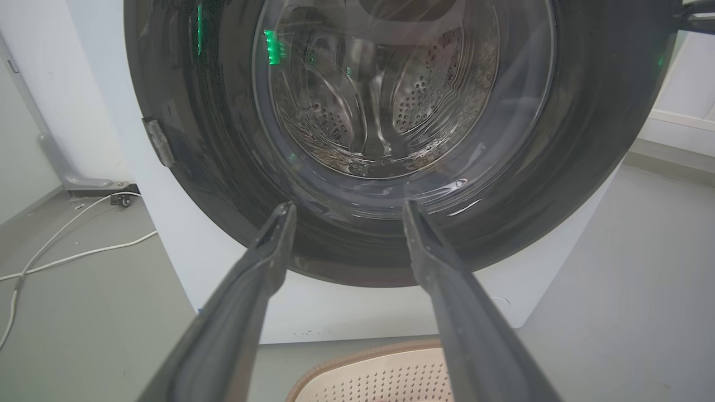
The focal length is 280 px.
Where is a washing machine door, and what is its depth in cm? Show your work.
Location: (586, 139)
Edge pixels: (152, 143), (632, 143)
Size in pixels = 632 - 152 = 480 px
True size ≈ 48.8 cm
Distance from the camera = focal length * true size / size in pixels = 280 * 48.8 / 480 = 28.5 cm
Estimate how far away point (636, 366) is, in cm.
50.9
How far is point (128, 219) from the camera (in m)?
0.884
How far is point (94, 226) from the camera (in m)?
0.849
